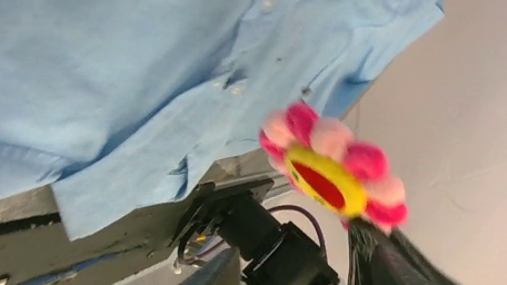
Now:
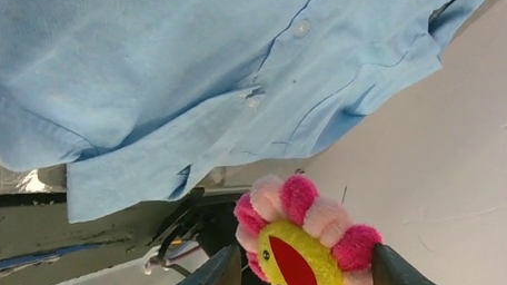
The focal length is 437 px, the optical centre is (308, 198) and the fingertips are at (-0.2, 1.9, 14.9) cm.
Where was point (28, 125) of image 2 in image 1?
out of view
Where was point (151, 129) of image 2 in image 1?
[127, 136]
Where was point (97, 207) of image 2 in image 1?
[92, 221]
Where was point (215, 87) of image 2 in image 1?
[185, 81]
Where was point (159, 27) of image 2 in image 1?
[102, 31]
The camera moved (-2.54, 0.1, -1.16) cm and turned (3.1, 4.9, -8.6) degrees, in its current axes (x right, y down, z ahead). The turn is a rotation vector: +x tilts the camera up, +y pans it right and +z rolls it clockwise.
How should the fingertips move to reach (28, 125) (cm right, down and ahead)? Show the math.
In image 1: out of view, so can't triangulate
Depth: about 17.2 cm
Right of the camera: about -11.2 cm
Down from the camera: about -2.9 cm
Offset = (right, down, depth) - fingertips = (-11.2, -2.9, 17.2) - (-0.2, 1.9, 14.9) = (-11.0, -4.8, 2.3) cm
Between the fingers? no
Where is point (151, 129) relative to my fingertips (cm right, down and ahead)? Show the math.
In image 1: (127, 136)
Lens distortion: small
Corrected for the turn = (127, 136) rotated by (-3.1, -4.9, 8.6) degrees = (93, 128)
Disparity in x = 93 - 151 = -58 px
Pixels from centre = 93 - 308 = -215 px
Depth = (focal length * move right - pixels from centre * move ahead) / disparity = (437 * (-2.54) - (-215) * (-1.16)) / (-58) = (-1109.98 - 249.4) / (-58) = -1359.38 / (-58) = 23.4 cm
Right of the camera = (x - centre x) * depth / focal length = (151 - 308) * 23.4 / 437 = -8.4 cm
Down from the camera = (y - centre y) * depth / focal length = (129 - 198) * 23.4 / 437 = -3.7 cm
Offset = (right, down, depth) - fingertips = (-8.4, -3.7, 23.4) - (-0.2, 1.9, 14.9) = (-8.2, -5.6, 8.5) cm
Between the fingers? no
